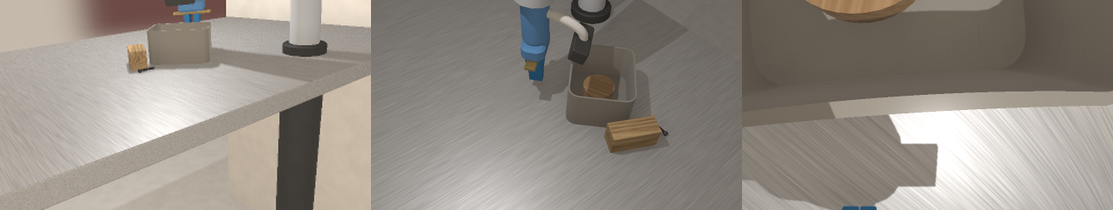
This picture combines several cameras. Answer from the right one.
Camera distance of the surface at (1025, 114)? about 11.8 cm
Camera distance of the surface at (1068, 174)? about 12.8 cm
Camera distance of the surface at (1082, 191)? about 13.2 cm
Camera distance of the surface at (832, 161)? about 10.9 cm
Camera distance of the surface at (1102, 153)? about 12.9 cm
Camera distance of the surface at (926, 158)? about 11.5 cm
